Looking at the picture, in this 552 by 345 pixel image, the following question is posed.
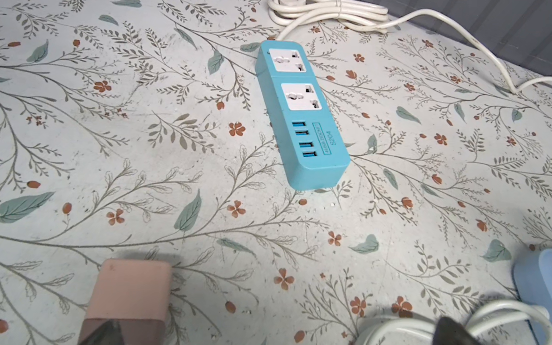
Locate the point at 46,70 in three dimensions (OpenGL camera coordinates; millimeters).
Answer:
(-209, 88, -282)

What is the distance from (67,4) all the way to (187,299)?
1.069 feet

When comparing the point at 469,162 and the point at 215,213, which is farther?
the point at 469,162

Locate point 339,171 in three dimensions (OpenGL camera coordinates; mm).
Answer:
(54, 1, -267)

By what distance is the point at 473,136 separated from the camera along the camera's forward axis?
1.228ft

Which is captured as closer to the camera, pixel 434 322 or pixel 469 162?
pixel 434 322

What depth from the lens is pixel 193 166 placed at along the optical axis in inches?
10.40

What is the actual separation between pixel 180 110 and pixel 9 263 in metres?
0.162

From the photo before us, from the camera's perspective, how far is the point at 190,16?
372mm

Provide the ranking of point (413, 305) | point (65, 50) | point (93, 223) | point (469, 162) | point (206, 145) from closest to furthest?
point (93, 223) < point (413, 305) < point (206, 145) < point (65, 50) < point (469, 162)

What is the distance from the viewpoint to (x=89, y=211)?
225 millimetres

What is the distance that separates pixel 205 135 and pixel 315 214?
11.9 cm

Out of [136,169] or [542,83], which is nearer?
[136,169]

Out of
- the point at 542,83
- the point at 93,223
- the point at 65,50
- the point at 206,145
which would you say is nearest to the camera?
the point at 93,223

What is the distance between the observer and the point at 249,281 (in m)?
0.225

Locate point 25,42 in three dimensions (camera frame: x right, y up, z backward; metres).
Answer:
(-0.238, 0.116, -0.292)

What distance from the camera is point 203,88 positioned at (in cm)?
31.5

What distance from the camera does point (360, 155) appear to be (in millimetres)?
316

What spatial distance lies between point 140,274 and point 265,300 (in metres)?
0.084

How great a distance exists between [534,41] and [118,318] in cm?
68.4

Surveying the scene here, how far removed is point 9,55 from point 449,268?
1.404ft

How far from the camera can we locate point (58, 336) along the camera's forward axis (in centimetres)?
18.4

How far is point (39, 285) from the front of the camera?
0.195 meters
